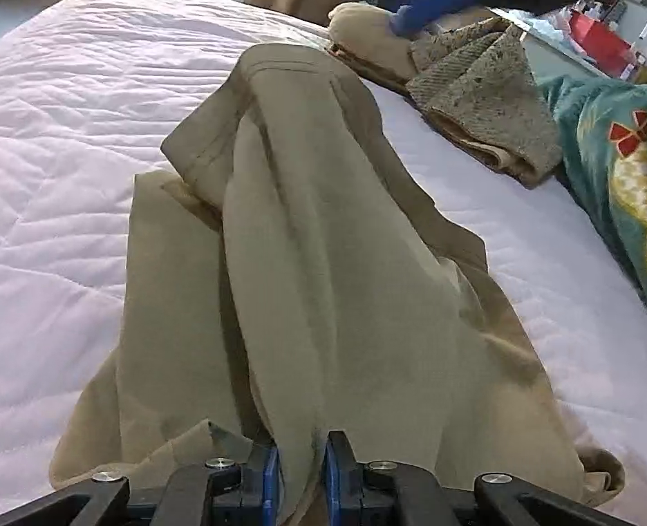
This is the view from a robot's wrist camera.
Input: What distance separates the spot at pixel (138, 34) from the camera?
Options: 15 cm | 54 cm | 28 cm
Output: 54 cm
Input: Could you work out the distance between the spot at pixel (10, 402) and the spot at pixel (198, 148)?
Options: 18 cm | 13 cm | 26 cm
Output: 13 cm
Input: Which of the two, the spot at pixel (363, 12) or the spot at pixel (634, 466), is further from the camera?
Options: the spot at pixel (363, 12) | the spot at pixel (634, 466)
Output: the spot at pixel (363, 12)
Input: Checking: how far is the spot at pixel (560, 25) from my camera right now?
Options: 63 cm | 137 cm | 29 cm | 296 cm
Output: 137 cm
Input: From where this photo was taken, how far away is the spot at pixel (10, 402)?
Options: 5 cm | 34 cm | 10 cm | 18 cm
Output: 18 cm
